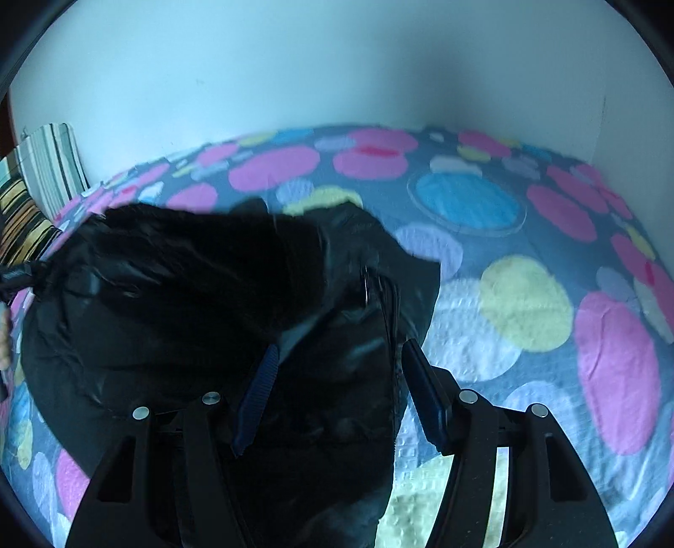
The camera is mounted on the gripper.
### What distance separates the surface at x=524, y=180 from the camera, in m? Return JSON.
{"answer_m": 0.325}

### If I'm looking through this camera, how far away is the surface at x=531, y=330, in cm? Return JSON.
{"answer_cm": 16.5}

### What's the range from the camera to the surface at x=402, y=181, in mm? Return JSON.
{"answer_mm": 328}

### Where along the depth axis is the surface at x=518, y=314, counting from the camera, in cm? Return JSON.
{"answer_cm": 17.7}

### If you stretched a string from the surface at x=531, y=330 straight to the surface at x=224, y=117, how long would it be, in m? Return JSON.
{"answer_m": 0.750}

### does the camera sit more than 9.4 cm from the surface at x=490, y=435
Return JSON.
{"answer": false}

